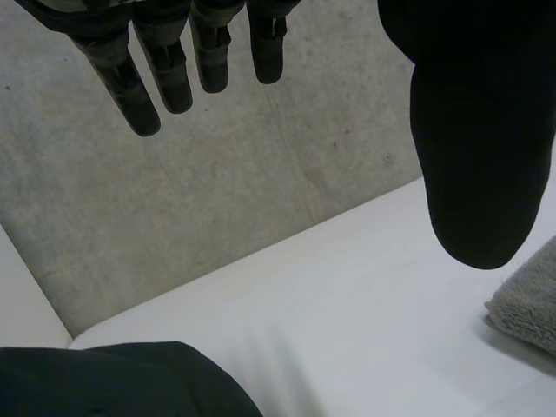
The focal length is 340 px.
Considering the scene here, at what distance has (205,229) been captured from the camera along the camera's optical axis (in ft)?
2.371

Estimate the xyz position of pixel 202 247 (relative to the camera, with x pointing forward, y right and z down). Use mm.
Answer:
(728, -162, 76)

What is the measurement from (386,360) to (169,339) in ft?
1.106

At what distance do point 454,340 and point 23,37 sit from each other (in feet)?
2.592

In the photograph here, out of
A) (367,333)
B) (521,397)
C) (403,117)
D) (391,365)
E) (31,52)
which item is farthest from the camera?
(403,117)

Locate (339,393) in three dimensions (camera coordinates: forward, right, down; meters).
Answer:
(0.306, 0.054, 0.165)

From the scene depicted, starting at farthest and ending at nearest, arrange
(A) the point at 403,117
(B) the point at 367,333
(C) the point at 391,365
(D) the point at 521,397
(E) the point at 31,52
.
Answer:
(A) the point at 403,117
(E) the point at 31,52
(B) the point at 367,333
(C) the point at 391,365
(D) the point at 521,397

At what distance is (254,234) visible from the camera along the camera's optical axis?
75.1 centimetres

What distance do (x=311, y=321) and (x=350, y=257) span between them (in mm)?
159

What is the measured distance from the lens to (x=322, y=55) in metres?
0.717

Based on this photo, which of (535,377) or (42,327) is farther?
(42,327)

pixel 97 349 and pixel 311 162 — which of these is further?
pixel 311 162

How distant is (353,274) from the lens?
1.644 feet

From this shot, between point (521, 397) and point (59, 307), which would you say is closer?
point (521, 397)

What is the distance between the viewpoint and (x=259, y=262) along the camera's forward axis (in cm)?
68.7

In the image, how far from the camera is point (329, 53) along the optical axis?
719mm

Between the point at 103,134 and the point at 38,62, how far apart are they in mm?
158

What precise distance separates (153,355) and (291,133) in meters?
0.521

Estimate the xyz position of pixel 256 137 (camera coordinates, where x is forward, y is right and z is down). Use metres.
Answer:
(0.715, -0.046, -0.154)

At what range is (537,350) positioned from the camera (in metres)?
0.274

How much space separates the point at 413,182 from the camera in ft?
2.641

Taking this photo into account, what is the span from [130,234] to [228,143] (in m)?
0.272

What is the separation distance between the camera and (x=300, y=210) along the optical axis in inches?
30.15
